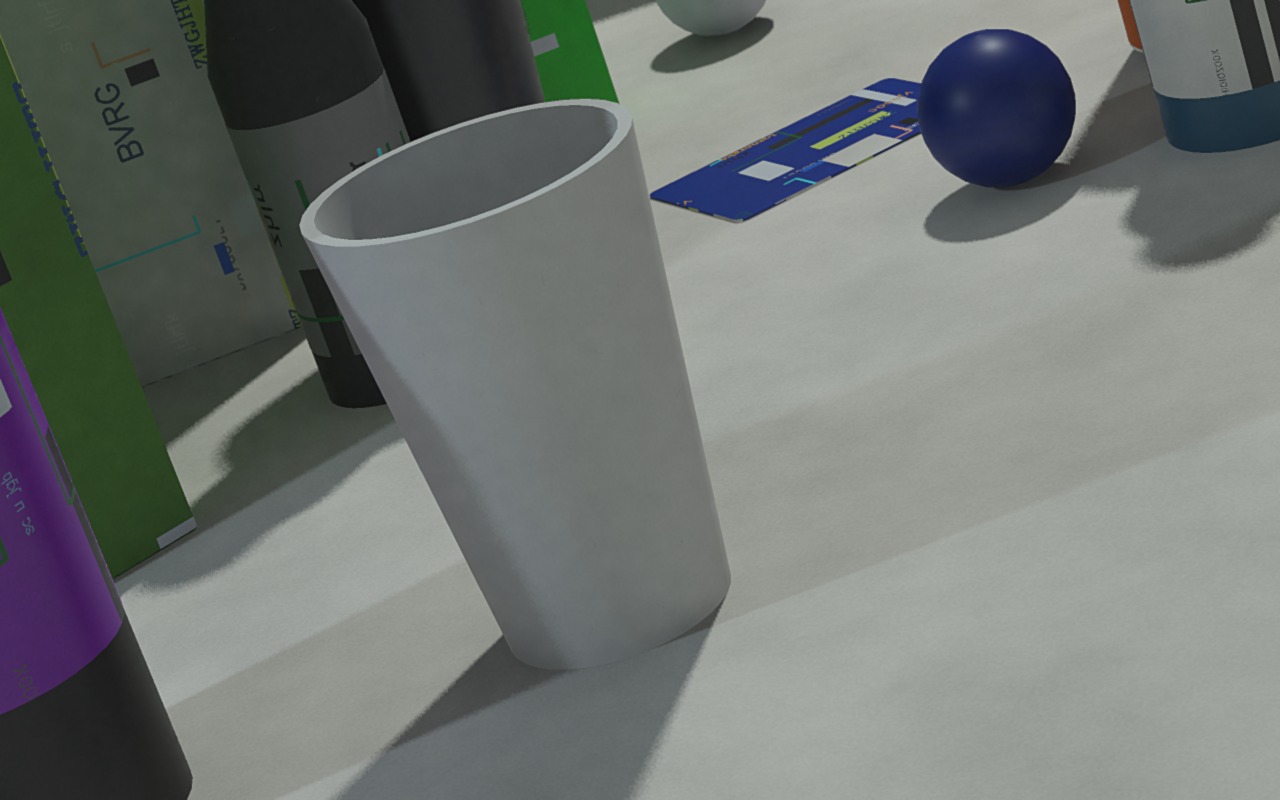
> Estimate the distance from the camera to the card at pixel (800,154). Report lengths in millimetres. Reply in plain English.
The card at pixel (800,154) appears at a camera distance of 942 millimeters.
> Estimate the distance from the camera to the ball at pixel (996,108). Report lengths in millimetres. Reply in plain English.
The ball at pixel (996,108) appears at a camera distance of 842 millimeters.
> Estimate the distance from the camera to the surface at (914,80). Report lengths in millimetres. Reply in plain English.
The surface at (914,80) appears at a camera distance of 975 millimeters.
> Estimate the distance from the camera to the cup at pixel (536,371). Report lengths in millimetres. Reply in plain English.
The cup at pixel (536,371) appears at a camera distance of 650 millimeters.
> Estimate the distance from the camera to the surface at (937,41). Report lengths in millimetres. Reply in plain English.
The surface at (937,41) appears at a camera distance of 1003 millimeters.
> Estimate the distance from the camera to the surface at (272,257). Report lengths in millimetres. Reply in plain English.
The surface at (272,257) appears at a camera distance of 934 millimeters.
